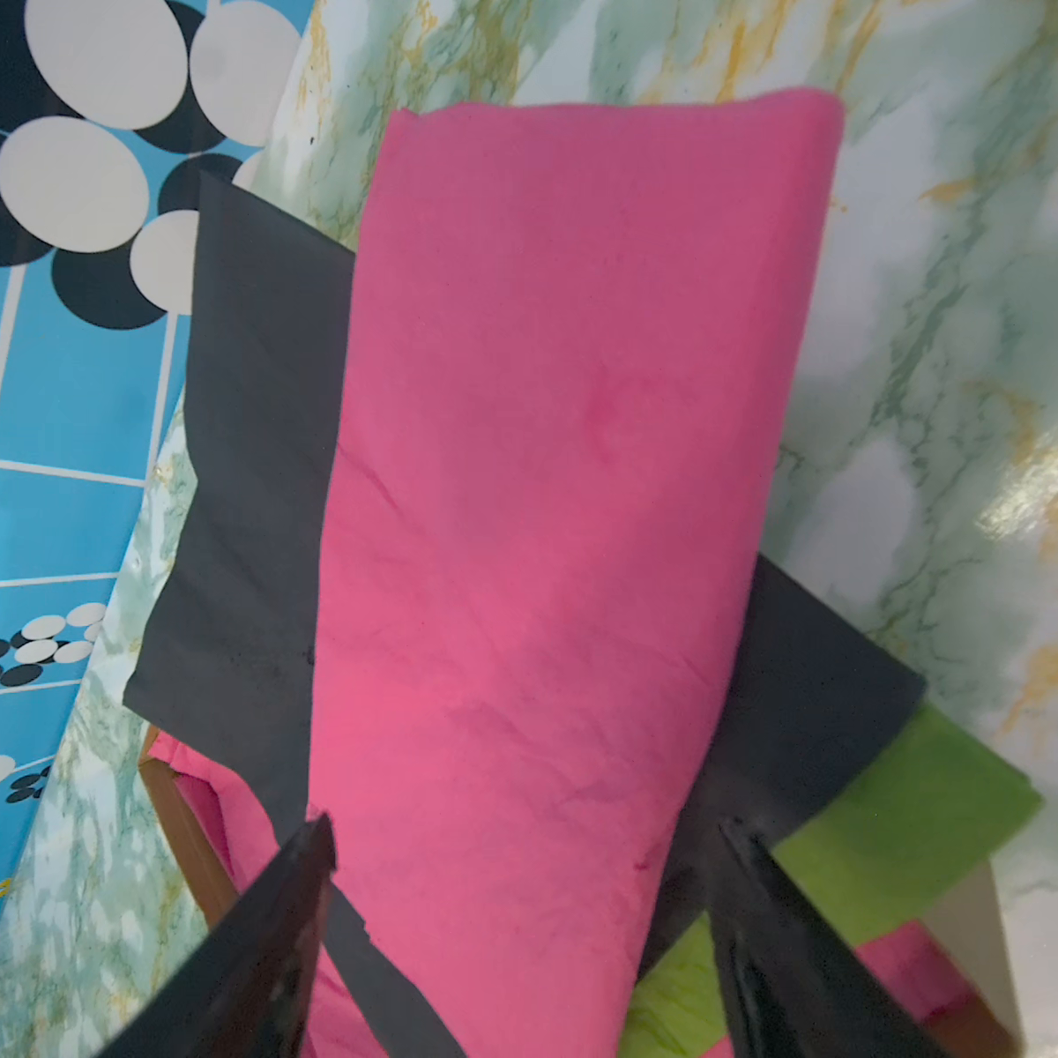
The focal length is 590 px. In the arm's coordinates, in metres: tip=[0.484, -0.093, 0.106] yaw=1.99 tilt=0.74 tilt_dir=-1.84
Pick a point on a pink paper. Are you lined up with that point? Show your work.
Pink paper: at (524, 600)
Spot straight below the gripper: (598, 773)
Error right in the picture ≈ -0.014 m
Error up in the picture ≈ 0.033 m
Picture right, in the arm's axes = (cos(yaw), sin(yaw)) = (cos(1.99), sin(1.99)) = (-0.407, 0.913)
Picture up, in the arm's axes = (-sin(yaw), cos(yaw)) = (-0.913, -0.407)
Move = error right × picture right + error up × picture up = -0.014 × (-0.407, 0.913) + 0.033 × (-0.913, -0.407) = (-0.024, -0.026) m
Target = tip + move = (0.484, -0.093) + (-0.024, -0.026) = (0.460, -0.119) m
Distance to move = √((-0.024)² + (-0.026)²) = 0.035 m
Lined up (within 0.02 m)? 0.035 ≥ 0.02, so no
